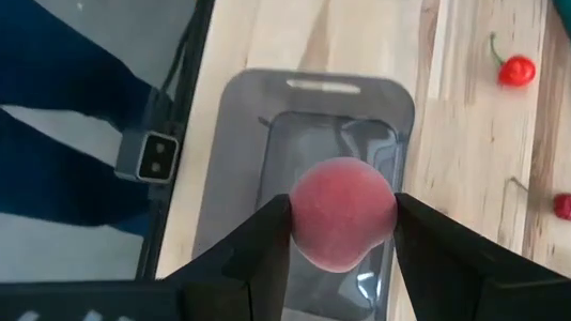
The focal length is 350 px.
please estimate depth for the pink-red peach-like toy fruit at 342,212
9.9 centimetres.
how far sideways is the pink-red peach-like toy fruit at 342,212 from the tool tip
Left: 0.2 centimetres.
